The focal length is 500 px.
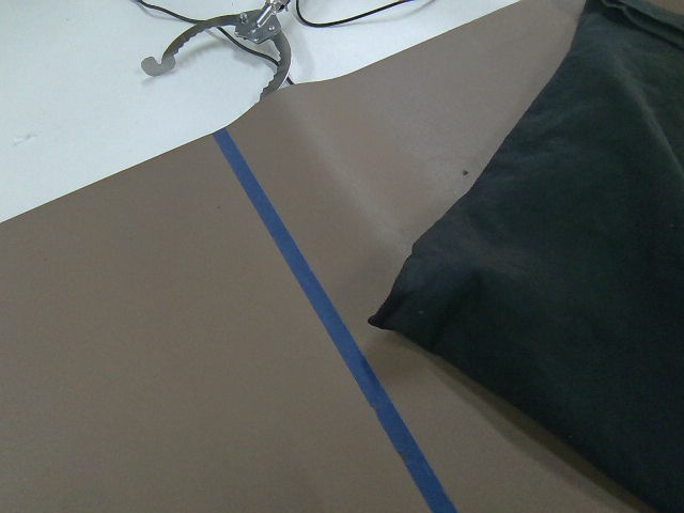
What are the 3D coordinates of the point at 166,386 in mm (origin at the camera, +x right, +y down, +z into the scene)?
(-91, 66, 257)

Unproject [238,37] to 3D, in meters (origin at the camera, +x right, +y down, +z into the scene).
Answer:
(-0.113, -0.242, 0.543)

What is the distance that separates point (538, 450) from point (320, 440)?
10.3 cm

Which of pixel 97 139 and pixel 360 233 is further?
pixel 97 139

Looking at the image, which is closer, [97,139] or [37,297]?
[37,297]

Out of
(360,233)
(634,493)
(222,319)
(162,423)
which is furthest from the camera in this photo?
(360,233)

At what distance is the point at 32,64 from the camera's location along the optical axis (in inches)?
21.25

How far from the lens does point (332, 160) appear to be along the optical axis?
32.3 centimetres

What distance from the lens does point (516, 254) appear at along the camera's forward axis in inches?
10.61

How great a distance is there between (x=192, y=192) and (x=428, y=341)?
0.174 metres

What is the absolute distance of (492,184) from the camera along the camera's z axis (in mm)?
288

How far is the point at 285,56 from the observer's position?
497mm

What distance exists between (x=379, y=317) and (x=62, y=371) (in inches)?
6.73

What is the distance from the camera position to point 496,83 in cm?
35.0

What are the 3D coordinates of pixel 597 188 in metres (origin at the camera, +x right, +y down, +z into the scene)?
(0.148, -0.041, 0.287)

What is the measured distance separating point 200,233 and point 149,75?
30.3 centimetres

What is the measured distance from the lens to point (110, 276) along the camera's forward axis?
29.0cm

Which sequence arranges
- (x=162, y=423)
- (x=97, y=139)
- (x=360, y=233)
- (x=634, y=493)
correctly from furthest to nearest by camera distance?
1. (x=97, y=139)
2. (x=360, y=233)
3. (x=162, y=423)
4. (x=634, y=493)

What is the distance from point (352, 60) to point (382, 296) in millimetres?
337

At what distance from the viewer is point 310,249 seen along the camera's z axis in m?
0.292

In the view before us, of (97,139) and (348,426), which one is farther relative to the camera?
(97,139)

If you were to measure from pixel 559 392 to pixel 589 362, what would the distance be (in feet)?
0.074

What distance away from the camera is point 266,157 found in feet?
1.070
